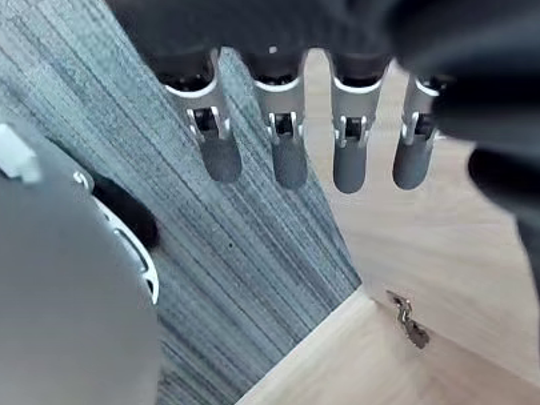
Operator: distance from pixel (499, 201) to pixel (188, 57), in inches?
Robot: 2.9 inches
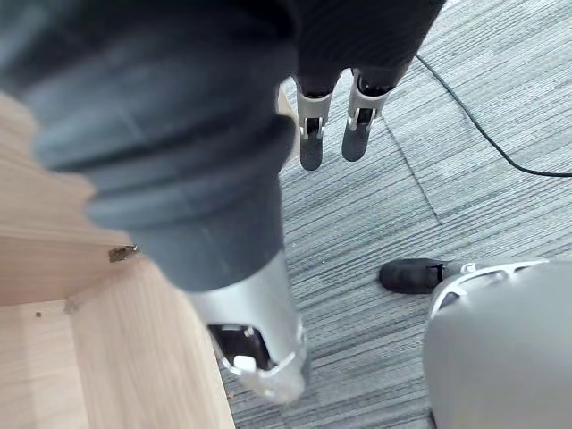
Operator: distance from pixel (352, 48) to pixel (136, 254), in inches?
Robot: 24.6 inches
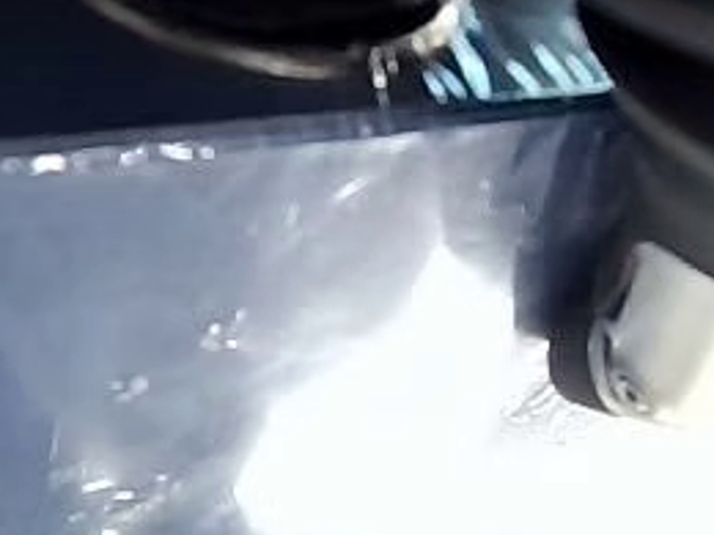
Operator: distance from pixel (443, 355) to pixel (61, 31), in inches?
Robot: 2.0 inches
